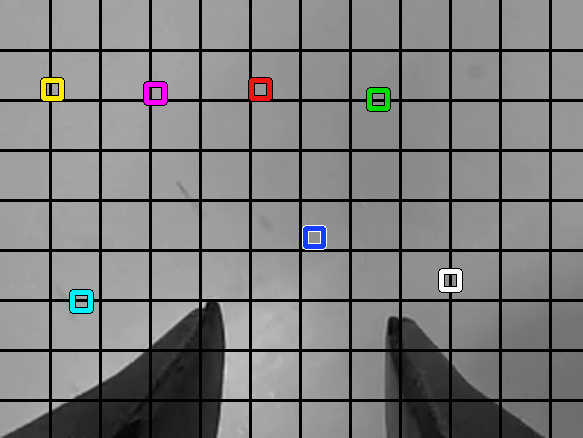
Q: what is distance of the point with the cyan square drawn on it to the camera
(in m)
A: Roughly 0.328 m.
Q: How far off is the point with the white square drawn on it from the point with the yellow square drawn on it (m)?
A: It comes to 0.182 m.
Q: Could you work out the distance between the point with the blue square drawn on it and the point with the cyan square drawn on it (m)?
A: My estimate is 0.097 m.
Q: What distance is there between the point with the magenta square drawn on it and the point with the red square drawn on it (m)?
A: Somewhere around 0.044 m.
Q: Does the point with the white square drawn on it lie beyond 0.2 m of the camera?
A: yes
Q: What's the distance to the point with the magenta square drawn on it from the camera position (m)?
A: The point with the magenta square drawn on it sits about 0.338 m away.
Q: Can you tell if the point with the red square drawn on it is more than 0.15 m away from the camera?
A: yes
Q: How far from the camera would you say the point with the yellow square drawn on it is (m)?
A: Roughly 0.344 m.
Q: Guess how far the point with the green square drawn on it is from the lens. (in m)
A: That's 0.327 m.
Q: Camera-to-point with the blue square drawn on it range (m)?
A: Its depth is about 0.321 m.
